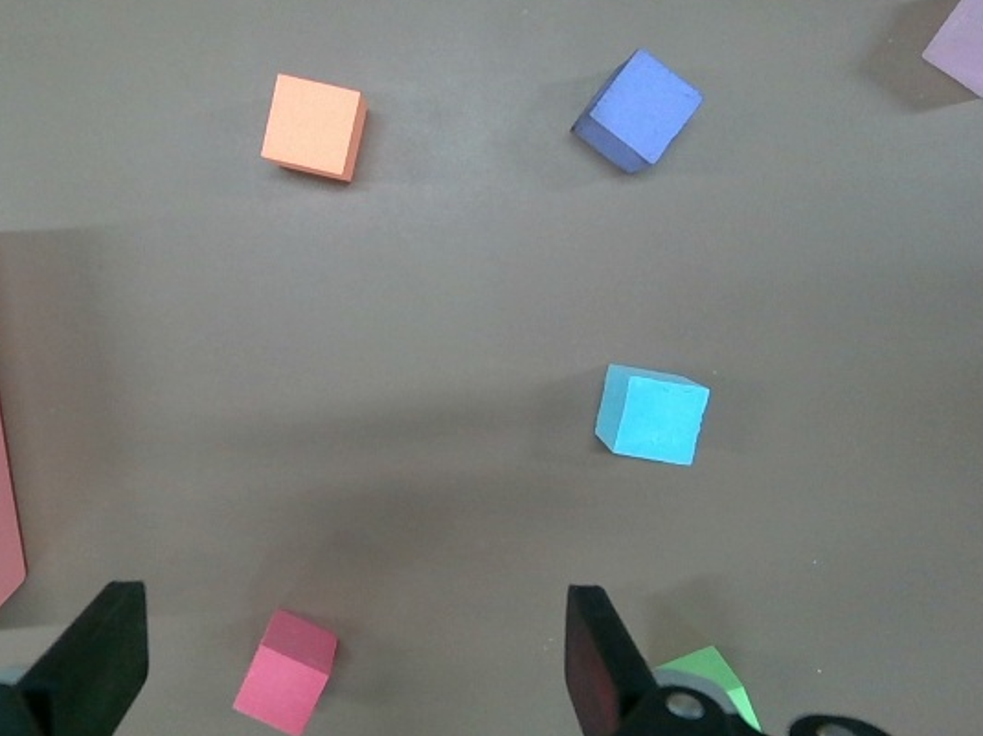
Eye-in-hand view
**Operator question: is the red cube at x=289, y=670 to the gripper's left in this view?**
yep

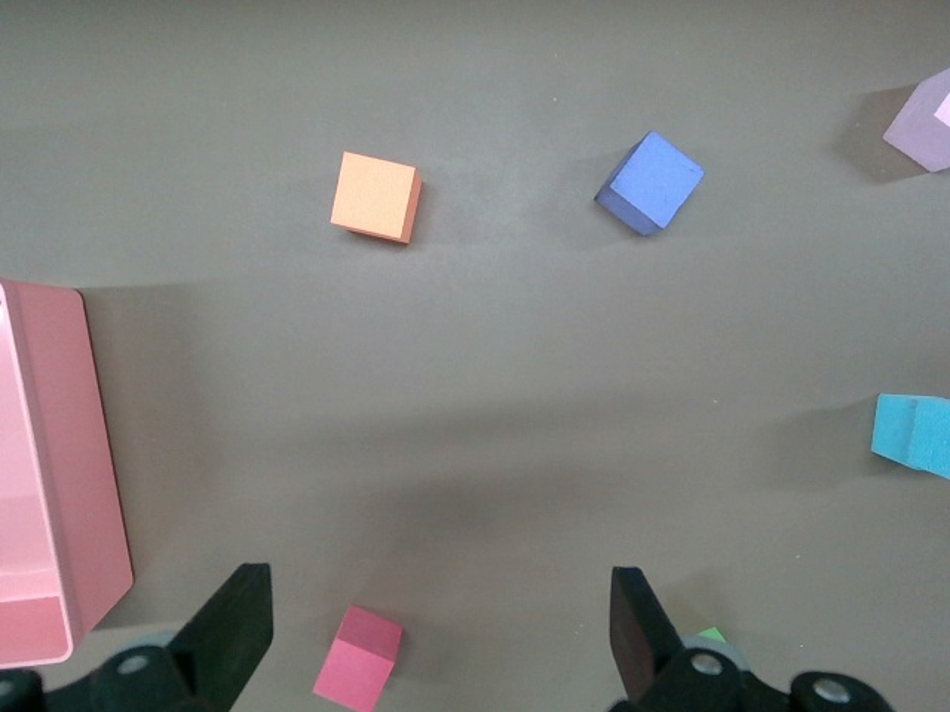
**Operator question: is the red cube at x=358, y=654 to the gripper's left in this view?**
yep

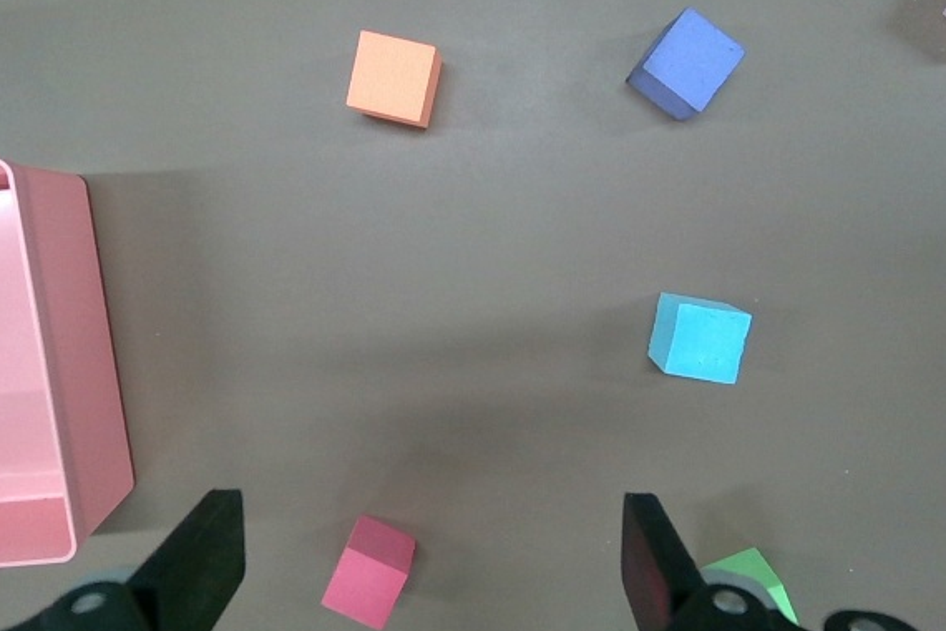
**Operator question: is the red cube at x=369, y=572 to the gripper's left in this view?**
yep

